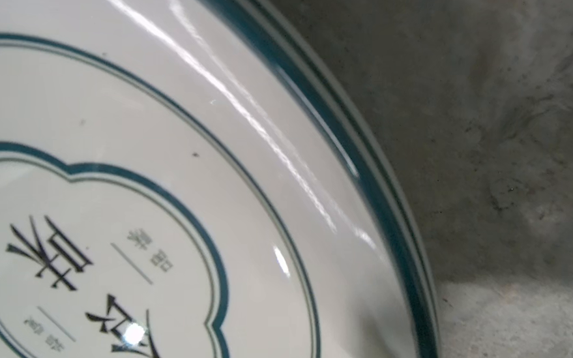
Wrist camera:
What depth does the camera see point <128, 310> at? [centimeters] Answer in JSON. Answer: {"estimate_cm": 13.6}
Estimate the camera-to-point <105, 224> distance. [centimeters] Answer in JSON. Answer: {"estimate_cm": 12.4}
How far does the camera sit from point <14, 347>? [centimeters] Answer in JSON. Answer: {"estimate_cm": 16.2}
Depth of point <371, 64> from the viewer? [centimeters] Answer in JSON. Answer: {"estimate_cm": 9.3}
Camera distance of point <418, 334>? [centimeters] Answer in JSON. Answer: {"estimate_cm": 8.1}
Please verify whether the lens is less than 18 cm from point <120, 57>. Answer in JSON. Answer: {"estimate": true}
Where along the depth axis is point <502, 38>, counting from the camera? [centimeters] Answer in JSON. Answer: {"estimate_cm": 8.0}
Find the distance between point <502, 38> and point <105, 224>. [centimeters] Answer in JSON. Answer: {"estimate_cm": 10.3}
